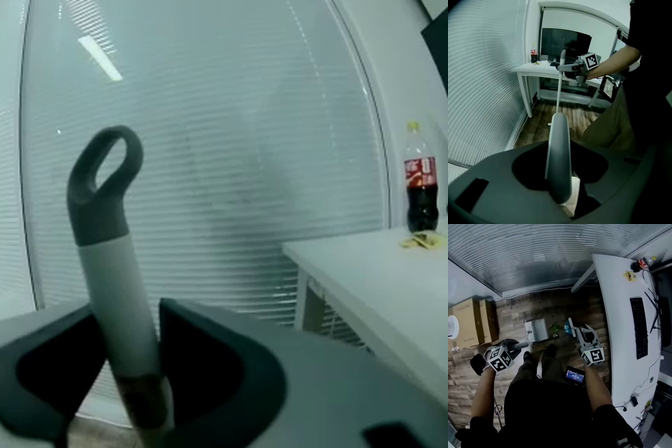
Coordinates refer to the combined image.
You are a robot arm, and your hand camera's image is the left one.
From this vantage point, how far off is the broom handle at column 113, row 262? Tell me briefly.
The depth is 69 mm.
is the point at column 178, row 188 further away than 1000 mm from cam
(Y/N)
N
What distance separates the point at column 224, row 40 from the camera? Tell me briefly.
About 509 mm.
Depth reading at the point at column 179, row 103? Tell me briefly.
The camera is 524 mm from the point at column 179, row 103.
Report the depth value at the point at column 67, row 88. Tell me briefly.
Around 473 mm.
